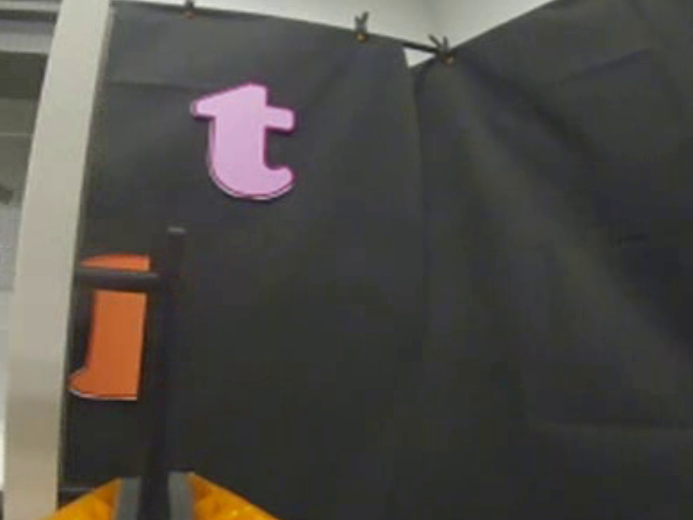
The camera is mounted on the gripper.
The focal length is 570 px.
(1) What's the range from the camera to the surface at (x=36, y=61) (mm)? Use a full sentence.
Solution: Relative to the camera, the surface at (x=36, y=61) sits at a depth of 552 mm.
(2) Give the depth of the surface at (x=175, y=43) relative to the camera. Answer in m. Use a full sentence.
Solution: Relative to the camera, the surface at (x=175, y=43) sits at a depth of 1.025 m.
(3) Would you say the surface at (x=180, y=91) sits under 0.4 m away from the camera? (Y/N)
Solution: N
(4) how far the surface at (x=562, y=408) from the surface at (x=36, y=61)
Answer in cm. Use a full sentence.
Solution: The vector from the surface at (x=562, y=408) to the surface at (x=36, y=61) has a length of 97.9 cm.
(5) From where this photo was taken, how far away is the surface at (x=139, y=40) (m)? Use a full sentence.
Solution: Along the camera's viewing axis, the surface at (x=139, y=40) is 1.000 m out.
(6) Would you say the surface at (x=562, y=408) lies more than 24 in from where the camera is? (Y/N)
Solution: Y
